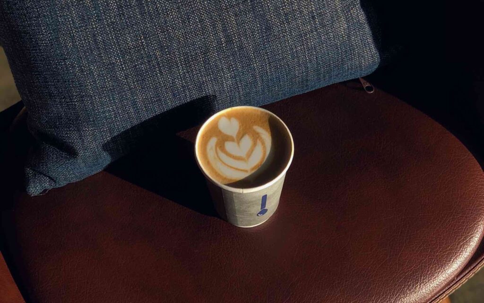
Input: What's the depth of the paper coffee cup at (x=248, y=197) in this frame? A rough figure will do.
Output: It's roughly 43 centimetres from the lens.
Input: When you look at this photo, can you tell me which of the two, the cup rim or the cup bottom, is positioned farther away from the camera that took it?
Output: The cup bottom lies farther out.
Input: Depth comparison between pixel (x=405, y=63) and pixel (x=268, y=2): which is farther?
Output: Pixel (x=405, y=63) is further.
Input: Checking: how far is the coffee from my camera right now? A rough figure will do.
Output: Its depth is about 44 centimetres.
Input: Depth estimate for pixel (x=436, y=230), please. A rough figure will do.
Output: I'd say 51 centimetres.
Input: Range to pixel (x=71, y=230)? A rough figure will do.
Output: I'd say 51 centimetres.
